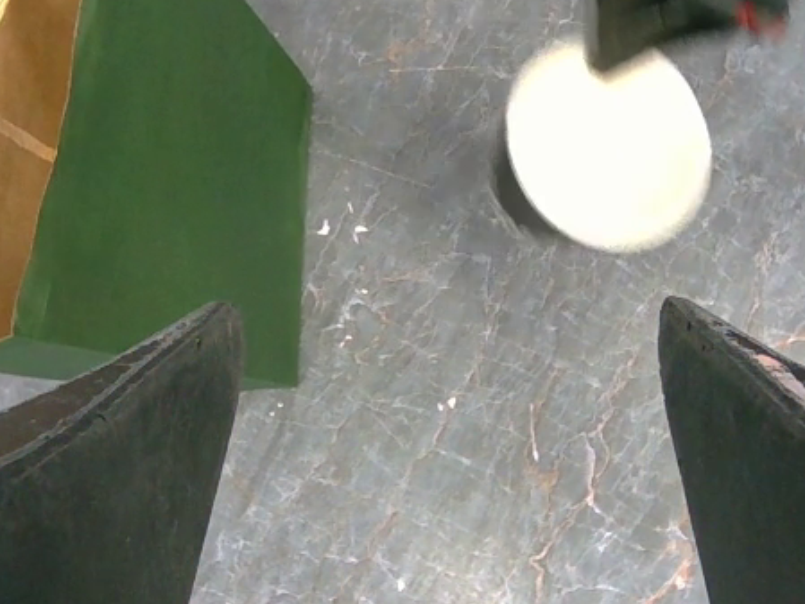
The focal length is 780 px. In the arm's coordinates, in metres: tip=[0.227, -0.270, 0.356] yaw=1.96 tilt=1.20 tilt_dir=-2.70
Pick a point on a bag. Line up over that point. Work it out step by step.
Bag: at (67, 128)
Going straight down, the gripper lands at: (532, 420)
Offset right in the image ~ -0.143 m
Offset up in the image ~ 0.084 m
Image right, in the arm's axes = (cos(yaw), sin(yaw)) = (cos(1.96), sin(1.96)) = (-0.379, 0.925)
Image up, in the arm's axes = (-sin(yaw), cos(yaw)) = (-0.925, -0.379)
Move = offset right * image right + offset up * image up = -0.143 * (-0.379, 0.925) + 0.084 * (-0.925, -0.379) = (-0.024, -0.164) m
Goal = tip + move = (0.227, -0.270) + (-0.024, -0.164) = (0.203, -0.434) m
Length of the move = sqrt((-0.024)**2 + (-0.164)**2) = 0.166 m
Lined up already (within 0.02 m)? 0.166 >= 0.02, so no
